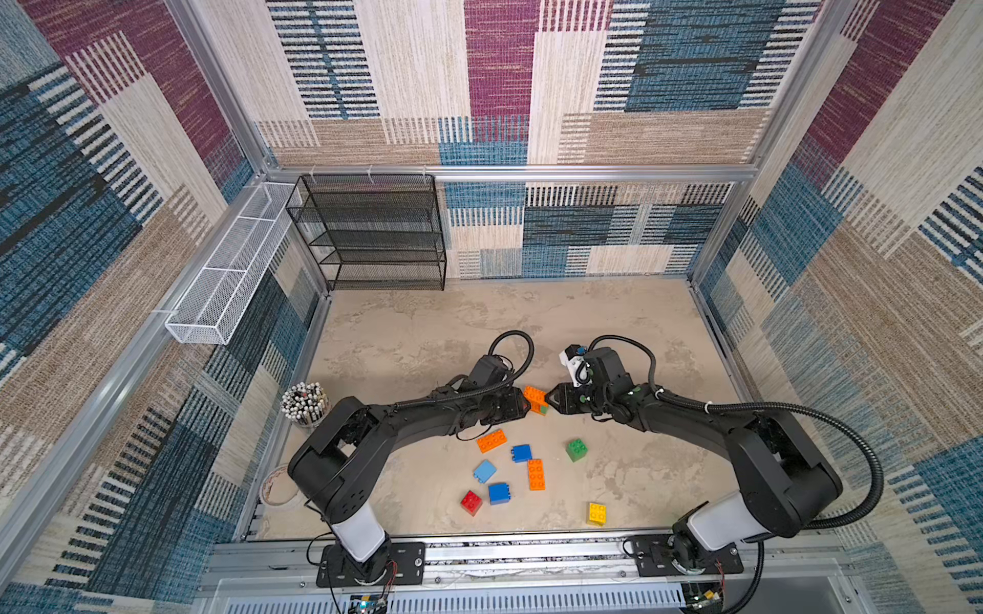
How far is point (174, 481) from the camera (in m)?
0.689
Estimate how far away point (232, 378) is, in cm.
84.0
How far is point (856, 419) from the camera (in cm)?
72.1
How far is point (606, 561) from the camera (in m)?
0.767
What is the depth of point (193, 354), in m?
0.735
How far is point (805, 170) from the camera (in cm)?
82.3
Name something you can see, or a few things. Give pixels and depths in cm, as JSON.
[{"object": "dark green lego brick", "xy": [577, 449], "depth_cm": 85.8}, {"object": "yellow lego brick", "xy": [598, 515], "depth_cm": 77.2}, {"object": "orange lego brick upright", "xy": [536, 478], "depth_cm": 84.9}, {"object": "white wire mesh basket", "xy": [217, 299], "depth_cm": 73.2}, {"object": "red lego brick", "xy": [471, 503], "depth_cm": 78.8}, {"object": "black wire mesh shelf", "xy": [364, 231], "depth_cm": 112.0}]
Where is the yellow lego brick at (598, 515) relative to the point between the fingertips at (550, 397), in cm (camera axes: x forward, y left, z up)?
-14.0, -7.5, -20.5
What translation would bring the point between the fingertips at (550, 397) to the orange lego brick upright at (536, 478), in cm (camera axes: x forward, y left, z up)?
-6.2, 4.0, -16.3
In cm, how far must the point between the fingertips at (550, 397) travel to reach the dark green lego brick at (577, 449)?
12.7
